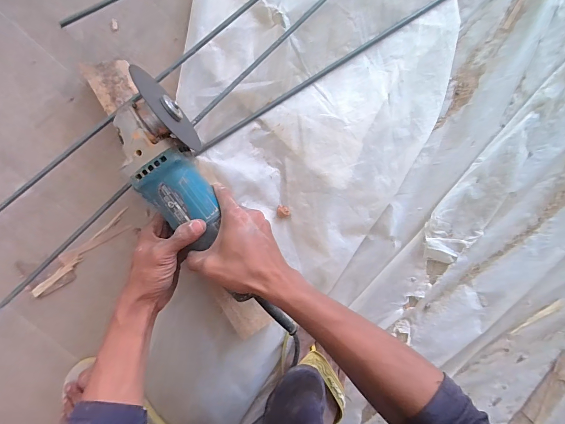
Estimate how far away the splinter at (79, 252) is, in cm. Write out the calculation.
Opposite edges: (30, 293), (121, 218)
Real size ≈ 16.3 cm
Size in pixels = √((121 − 30)² + (293 − 218)²) = 118 px
Focal length ≈ 310 px
Distance from the camera = focal length × real size ÷ size in pixels = 310 × 16.3 ÷ 118 = 42.8 cm
